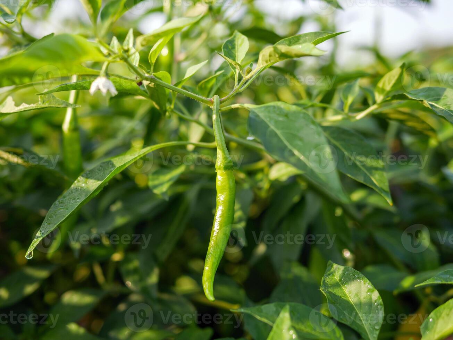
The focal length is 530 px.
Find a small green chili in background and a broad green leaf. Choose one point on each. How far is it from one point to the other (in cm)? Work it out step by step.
Small green chili in background: at (221, 204), depth: about 26.7 cm
Broad green leaf: at (90, 189), depth: about 28.3 cm
Difference in the image plane: about 7.0 cm
Depth difference = 28.3 - 26.7 = 1.6 cm
Straight-line distance = sqrt(difference in the image plane^2 + depth difference^2) = sqrt(7.0^2 + 1.6^2) = 7.2 cm
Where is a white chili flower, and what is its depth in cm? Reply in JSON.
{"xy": [102, 86], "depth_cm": 25.9}
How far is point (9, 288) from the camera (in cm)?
40.0
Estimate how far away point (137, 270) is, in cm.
39.5
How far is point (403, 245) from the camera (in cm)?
41.0
